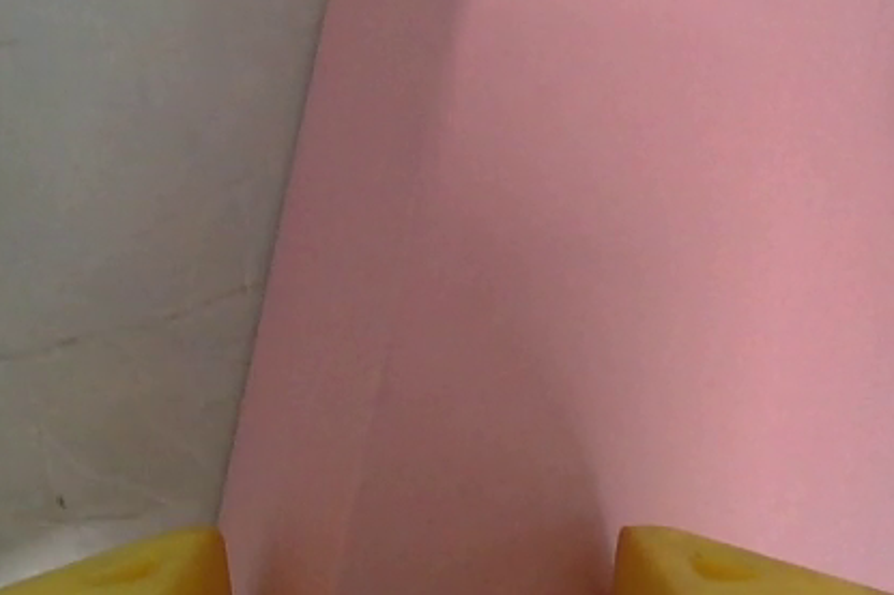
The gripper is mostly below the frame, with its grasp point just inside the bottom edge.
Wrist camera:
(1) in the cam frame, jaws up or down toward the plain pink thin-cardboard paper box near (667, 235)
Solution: up
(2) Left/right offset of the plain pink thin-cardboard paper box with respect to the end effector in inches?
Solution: right: 1.1 inches
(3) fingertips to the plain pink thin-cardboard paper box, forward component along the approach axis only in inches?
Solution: 0.7 inches
